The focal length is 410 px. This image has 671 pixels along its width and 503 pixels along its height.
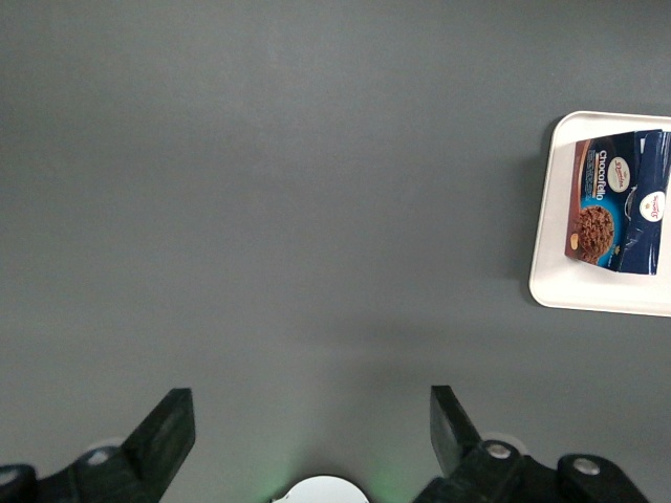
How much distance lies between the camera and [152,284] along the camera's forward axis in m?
0.593

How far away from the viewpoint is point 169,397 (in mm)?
138

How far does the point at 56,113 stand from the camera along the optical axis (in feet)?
1.755

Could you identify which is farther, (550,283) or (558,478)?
(550,283)

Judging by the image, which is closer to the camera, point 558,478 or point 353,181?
point 558,478

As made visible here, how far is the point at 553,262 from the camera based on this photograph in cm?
56.9

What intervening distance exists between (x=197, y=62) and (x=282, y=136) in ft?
0.465

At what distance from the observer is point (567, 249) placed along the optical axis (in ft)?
1.825

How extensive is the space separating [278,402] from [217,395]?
95 mm

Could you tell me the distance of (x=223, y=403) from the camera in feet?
2.080

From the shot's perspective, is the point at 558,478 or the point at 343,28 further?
the point at 343,28

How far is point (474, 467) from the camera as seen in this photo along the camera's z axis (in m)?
0.097

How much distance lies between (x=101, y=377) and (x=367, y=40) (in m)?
0.625

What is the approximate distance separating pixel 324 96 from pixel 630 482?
51.2 cm

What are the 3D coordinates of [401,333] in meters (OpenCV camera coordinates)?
(0.092, 0.113, 0.599)

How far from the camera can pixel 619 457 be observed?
2.041ft

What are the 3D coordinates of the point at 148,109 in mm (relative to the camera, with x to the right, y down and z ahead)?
(-251, -195, 533)

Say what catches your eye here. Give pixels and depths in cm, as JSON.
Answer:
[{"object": "tray", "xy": [598, 292], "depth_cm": 57.6}, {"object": "box", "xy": [621, 201], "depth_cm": 44.1}]
